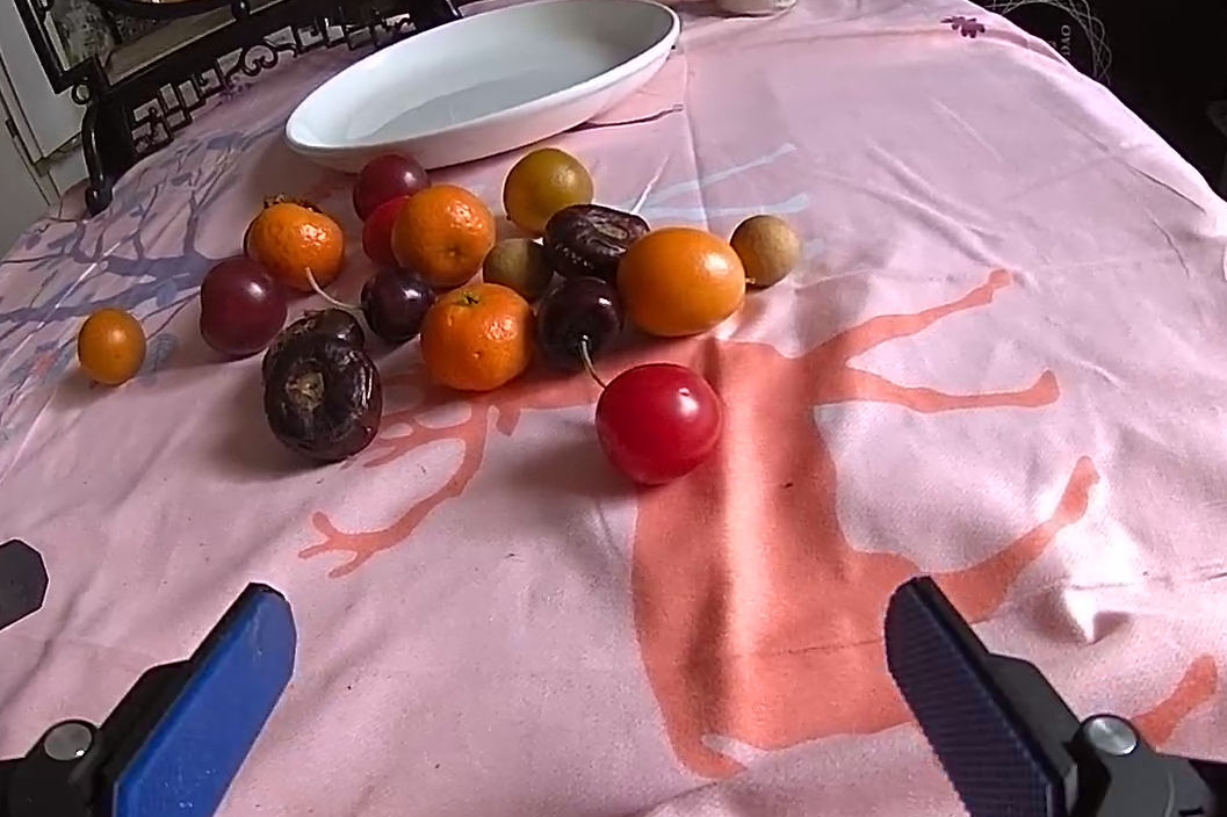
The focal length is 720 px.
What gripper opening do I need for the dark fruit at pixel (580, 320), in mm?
My estimate is 29 millimetres.
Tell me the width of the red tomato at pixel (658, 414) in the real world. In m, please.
I'd put it at 0.032 metres.
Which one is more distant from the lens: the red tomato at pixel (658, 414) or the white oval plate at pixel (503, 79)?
Farther: the white oval plate
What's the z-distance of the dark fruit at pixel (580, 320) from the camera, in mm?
That's 216 millimetres.
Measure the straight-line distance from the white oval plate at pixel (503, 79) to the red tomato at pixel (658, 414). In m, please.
~0.365 metres
